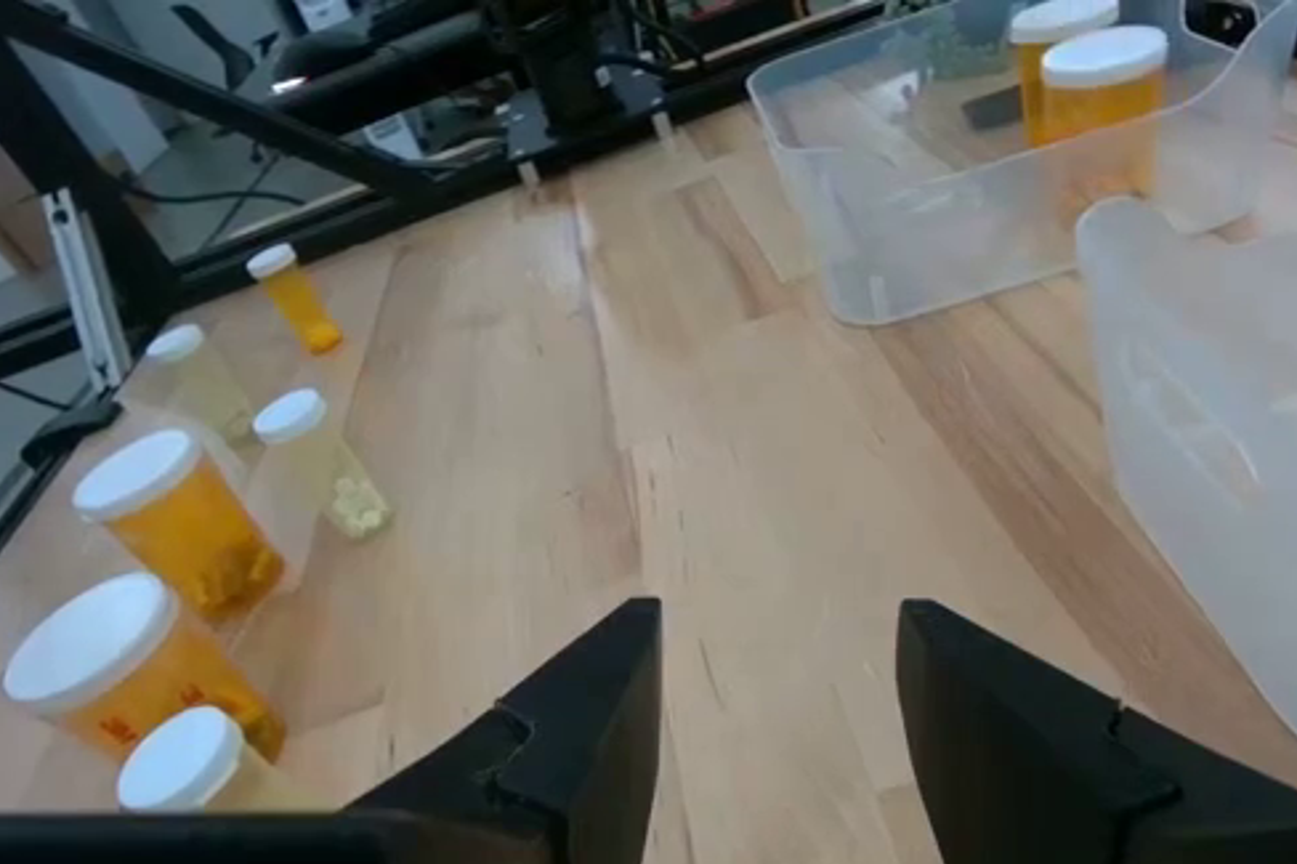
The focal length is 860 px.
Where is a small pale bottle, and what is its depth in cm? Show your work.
Position in the image: (299, 429)
Opposite edges: (277, 398), (364, 539)
Size in the image = sqrt((364 - 277)^2 + (539 - 398)^2) = 166 px
Real size ≈ 6.6 cm
Depth = focal length * real size / size in the image = 860 * 6.6 / 166 = 34.2 cm
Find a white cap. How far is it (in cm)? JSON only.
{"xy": [104, 634], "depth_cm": 23.6}
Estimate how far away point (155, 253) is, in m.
0.645
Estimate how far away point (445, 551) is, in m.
0.333
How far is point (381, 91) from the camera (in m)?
0.991
